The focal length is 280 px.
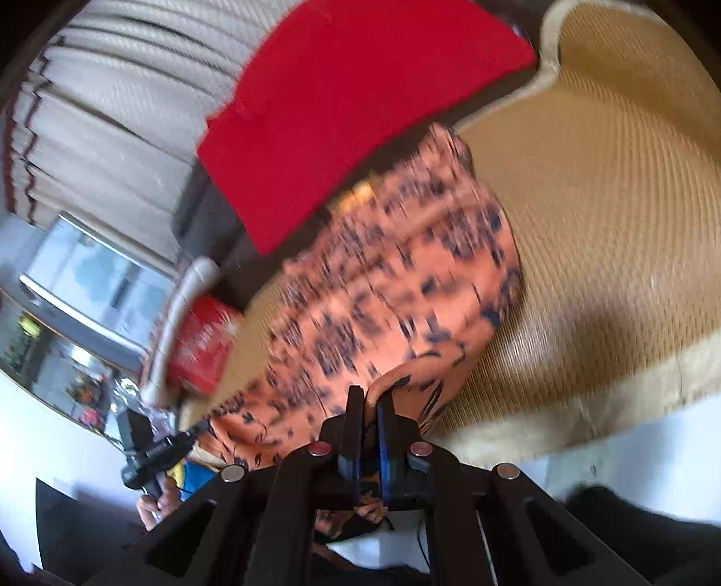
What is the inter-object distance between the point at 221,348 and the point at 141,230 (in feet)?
3.421

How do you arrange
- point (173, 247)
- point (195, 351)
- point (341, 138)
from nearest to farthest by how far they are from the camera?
point (341, 138), point (195, 351), point (173, 247)

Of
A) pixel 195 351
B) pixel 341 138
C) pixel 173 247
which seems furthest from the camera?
pixel 173 247

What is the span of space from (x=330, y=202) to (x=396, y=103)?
290 millimetres

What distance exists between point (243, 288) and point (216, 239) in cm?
24.0

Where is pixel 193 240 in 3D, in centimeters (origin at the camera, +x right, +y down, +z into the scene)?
(-73.0, -24.3, 106.6)

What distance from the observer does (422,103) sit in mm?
468

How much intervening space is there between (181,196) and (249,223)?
497 mm

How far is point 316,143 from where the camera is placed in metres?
0.609

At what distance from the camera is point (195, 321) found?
2.837ft

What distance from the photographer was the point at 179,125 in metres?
0.878

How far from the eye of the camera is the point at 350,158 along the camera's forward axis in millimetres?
592

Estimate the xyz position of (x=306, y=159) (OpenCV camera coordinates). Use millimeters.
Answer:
(-135, -336, 642)

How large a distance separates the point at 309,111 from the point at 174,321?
74.4cm

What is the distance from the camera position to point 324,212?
2.281 ft

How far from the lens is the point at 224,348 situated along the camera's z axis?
90.4 centimetres

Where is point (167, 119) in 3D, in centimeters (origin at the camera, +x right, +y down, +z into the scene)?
(-84.4, -78.7, 84.2)

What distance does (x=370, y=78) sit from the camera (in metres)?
0.484

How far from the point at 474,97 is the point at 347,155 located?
1.022ft

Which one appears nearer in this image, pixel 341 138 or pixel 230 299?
pixel 341 138

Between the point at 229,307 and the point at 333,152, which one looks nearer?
the point at 333,152

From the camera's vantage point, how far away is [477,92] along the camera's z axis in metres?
0.412

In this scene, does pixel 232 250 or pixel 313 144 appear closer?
pixel 313 144
